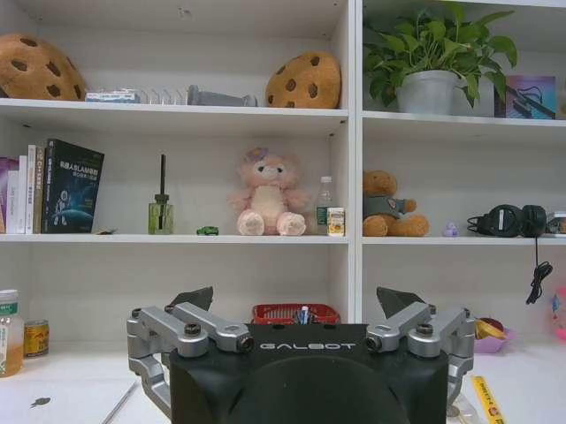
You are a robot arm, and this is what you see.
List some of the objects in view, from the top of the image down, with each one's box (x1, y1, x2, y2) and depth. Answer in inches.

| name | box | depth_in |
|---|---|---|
| green potted plant | [363, 4, 517, 115] | 36.2 |
| dark blue book | [42, 139, 104, 233] | 39.4 |
| pink plush toy | [231, 148, 310, 236] | 39.9 |
| green reed diffuser | [149, 155, 173, 235] | 38.8 |
| brown teddy bear | [363, 170, 429, 237] | 41.4 |
| black headphones | [468, 205, 547, 238] | 40.2 |
| yellow can | [24, 320, 50, 358] | 37.3 |
| purple bowl | [474, 328, 516, 353] | 39.3 |
| yellow package | [472, 376, 505, 424] | 27.9 |

